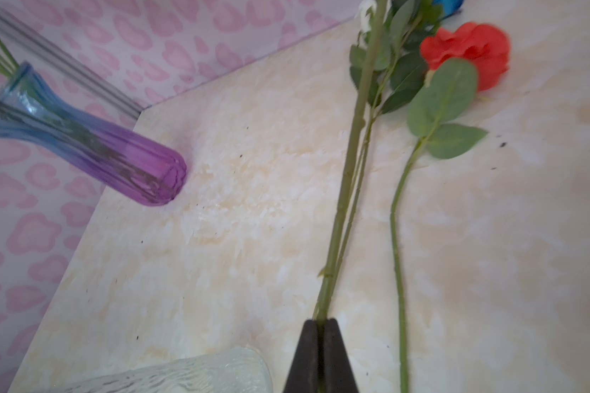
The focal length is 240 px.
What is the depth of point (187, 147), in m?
0.480
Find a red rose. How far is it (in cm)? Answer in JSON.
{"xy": [479, 44], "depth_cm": 20.5}
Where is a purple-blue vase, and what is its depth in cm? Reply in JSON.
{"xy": [134, 165], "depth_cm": 37.2}
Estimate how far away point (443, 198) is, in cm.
22.2
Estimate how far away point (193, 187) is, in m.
0.418
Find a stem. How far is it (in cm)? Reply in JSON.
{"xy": [321, 311], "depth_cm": 10.6}
